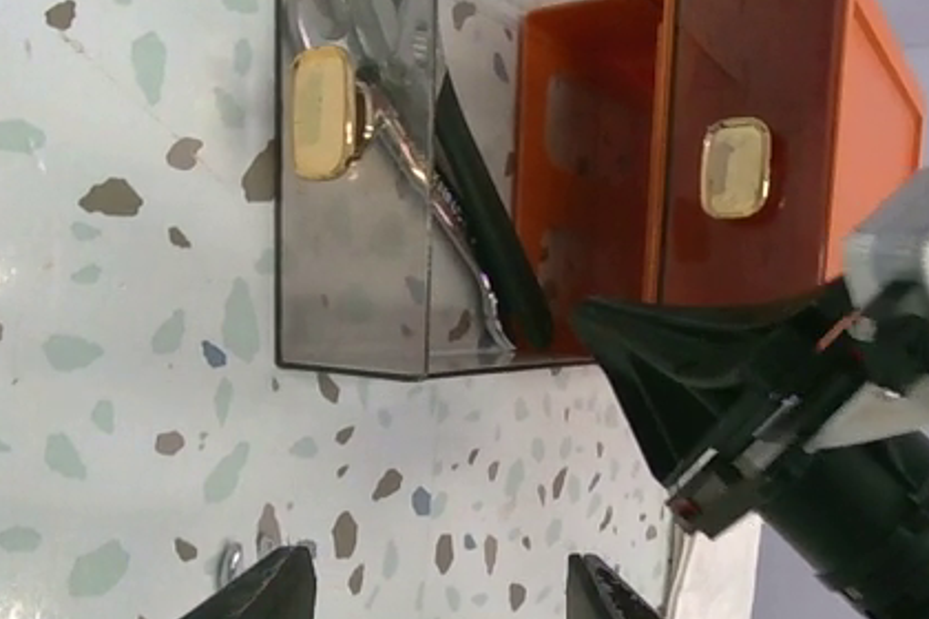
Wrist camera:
Is the orange box @ (784, 43) less than 15 centimeters from where the fingers end? (yes/no)
No
